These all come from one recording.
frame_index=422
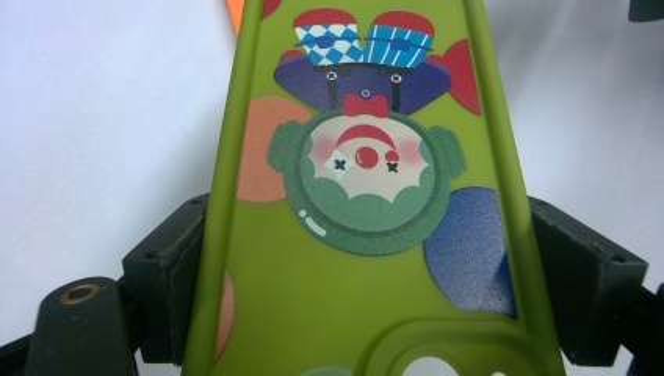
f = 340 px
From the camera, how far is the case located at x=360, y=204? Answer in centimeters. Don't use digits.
seven centimetres

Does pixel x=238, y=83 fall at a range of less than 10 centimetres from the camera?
yes

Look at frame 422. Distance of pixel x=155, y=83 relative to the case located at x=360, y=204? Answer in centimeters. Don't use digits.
eighteen centimetres

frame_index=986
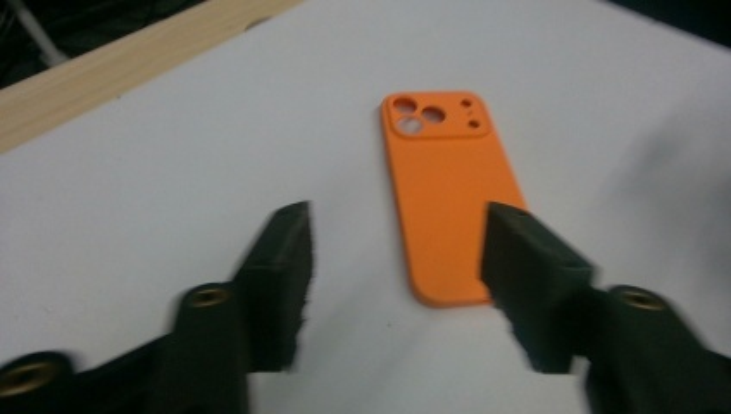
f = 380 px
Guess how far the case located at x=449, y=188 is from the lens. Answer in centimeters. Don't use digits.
twenty-two centimetres

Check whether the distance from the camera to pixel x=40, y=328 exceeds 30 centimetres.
no

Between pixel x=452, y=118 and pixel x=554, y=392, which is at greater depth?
pixel x=452, y=118

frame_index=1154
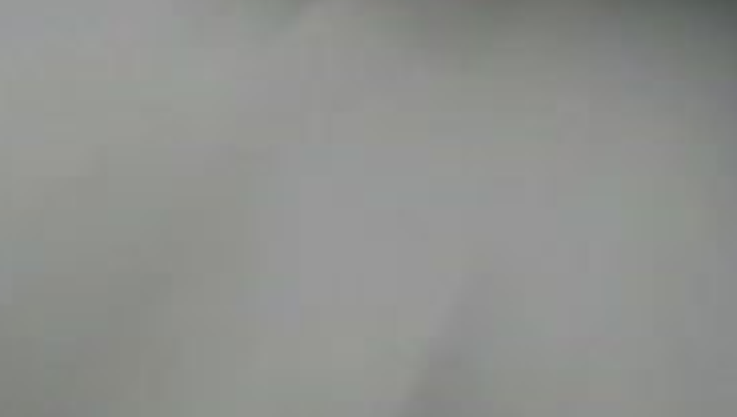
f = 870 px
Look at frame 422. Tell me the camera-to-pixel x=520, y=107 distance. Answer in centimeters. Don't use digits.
twenty-one centimetres

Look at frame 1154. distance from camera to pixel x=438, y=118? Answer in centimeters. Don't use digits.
twenty-two centimetres

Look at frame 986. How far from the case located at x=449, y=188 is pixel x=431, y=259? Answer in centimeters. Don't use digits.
five centimetres

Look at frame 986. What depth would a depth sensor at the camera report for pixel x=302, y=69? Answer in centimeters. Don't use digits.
twenty-nine centimetres

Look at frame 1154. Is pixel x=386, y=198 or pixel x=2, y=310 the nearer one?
pixel x=2, y=310

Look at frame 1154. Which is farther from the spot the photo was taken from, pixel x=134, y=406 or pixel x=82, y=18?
pixel x=82, y=18

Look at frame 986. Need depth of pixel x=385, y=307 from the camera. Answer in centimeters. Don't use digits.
nineteen centimetres

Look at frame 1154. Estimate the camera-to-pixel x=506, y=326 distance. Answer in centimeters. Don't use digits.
nineteen centimetres

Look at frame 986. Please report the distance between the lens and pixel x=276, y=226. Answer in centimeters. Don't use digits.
nine centimetres

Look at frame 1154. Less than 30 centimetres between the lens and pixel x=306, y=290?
yes

